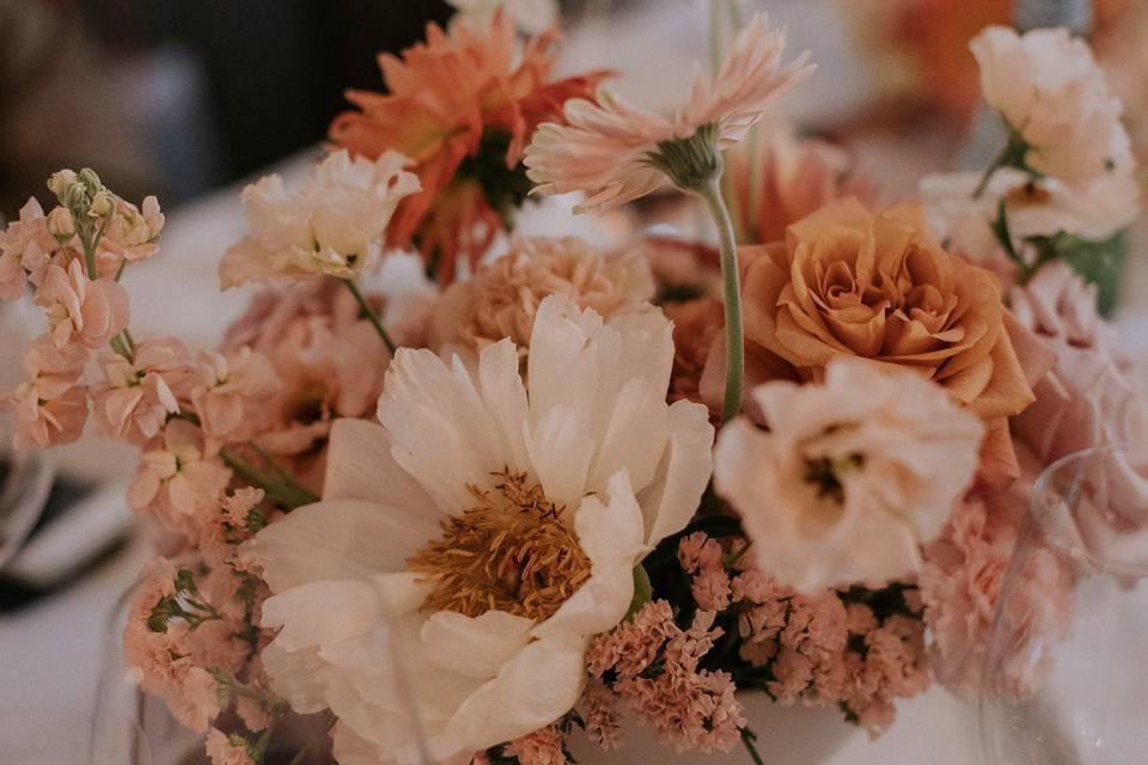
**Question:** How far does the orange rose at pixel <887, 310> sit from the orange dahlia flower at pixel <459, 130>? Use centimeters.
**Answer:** Approximately 18.5 cm.

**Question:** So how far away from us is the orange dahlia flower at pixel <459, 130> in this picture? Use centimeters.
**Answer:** I'd estimate 59.5 cm.

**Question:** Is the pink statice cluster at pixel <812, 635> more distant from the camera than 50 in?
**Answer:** no

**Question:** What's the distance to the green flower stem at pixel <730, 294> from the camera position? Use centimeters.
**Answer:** Close to 46.0 cm.

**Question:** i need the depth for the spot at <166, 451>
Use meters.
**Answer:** Looks like 0.501 m.

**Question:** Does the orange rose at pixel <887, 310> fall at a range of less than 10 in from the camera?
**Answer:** no

